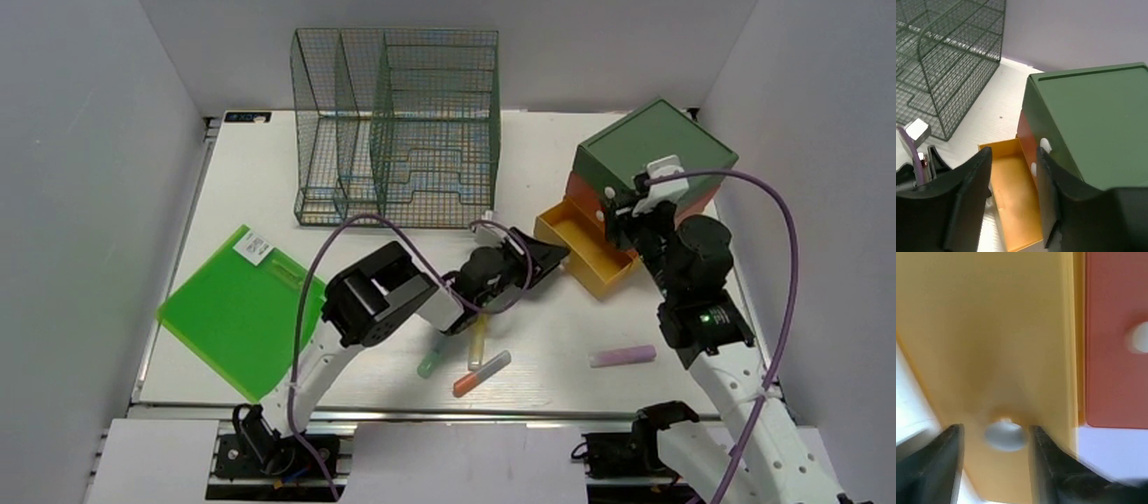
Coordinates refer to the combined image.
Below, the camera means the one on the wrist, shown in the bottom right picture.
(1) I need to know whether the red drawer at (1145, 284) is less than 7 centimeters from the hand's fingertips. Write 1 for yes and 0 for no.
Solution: 0
